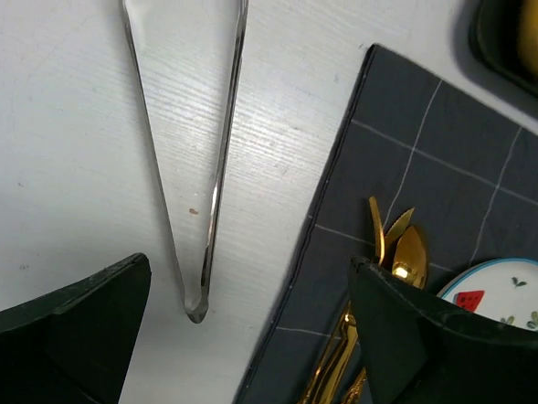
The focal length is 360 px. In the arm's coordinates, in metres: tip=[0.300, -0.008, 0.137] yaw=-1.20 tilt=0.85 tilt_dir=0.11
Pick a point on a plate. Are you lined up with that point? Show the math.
Plate: pixel (511, 292)
Spot straight below the gripper: (207, 233)
Error right in the image ~ 0.288 m
Error up in the image ~ -0.064 m
Image right, in the arm's axes = (cos(yaw), sin(yaw)) = (cos(-1.20), sin(-1.20)) = (0.362, -0.932)
Image up, in the arm's axes = (-sin(yaw), cos(yaw)) = (0.932, 0.362)
Move = error right * image right + error up * image up = 0.288 * (0.362, -0.932) + (-0.064) * (0.932, 0.362) = (0.045, -0.292) m
Target = tip + move = (0.300, -0.008) + (0.045, -0.292) = (0.345, -0.300) m
Distance to move = sqrt(0.045**2 + (-0.292)**2) = 0.295 m
Lined up (within 0.02 m)? 0.295 >= 0.02, so no
